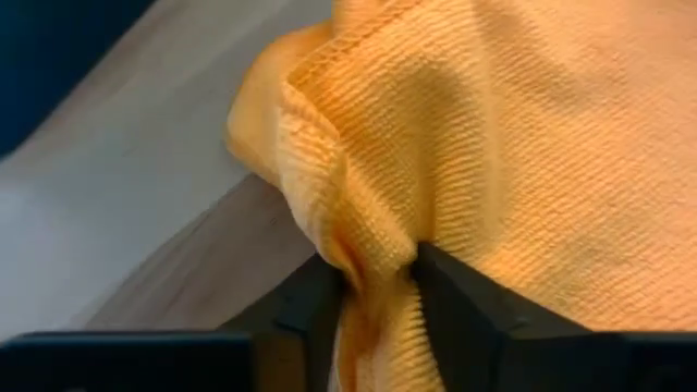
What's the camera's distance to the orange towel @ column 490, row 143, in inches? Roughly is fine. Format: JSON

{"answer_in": 4}

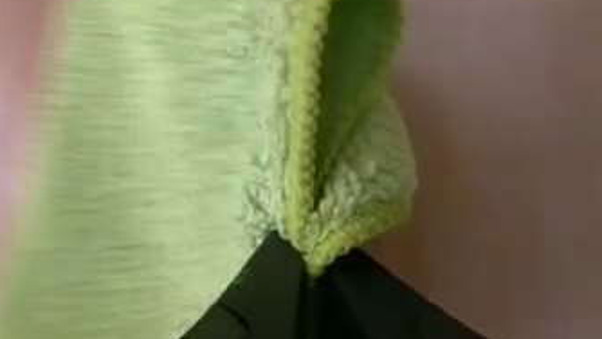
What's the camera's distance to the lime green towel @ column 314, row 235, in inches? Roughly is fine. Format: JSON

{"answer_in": 4}

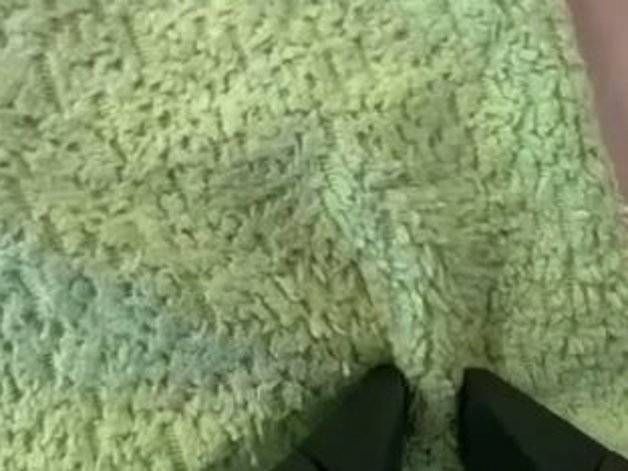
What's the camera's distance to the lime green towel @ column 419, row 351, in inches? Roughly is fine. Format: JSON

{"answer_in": 4}

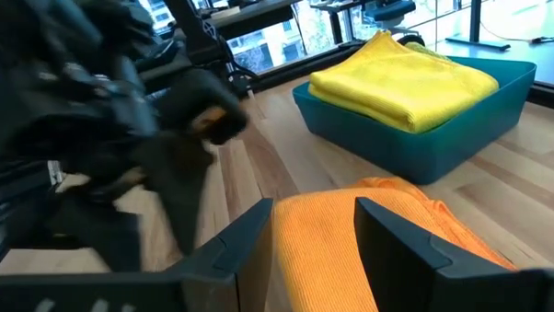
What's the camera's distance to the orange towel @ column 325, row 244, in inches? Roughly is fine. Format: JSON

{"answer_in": 10}

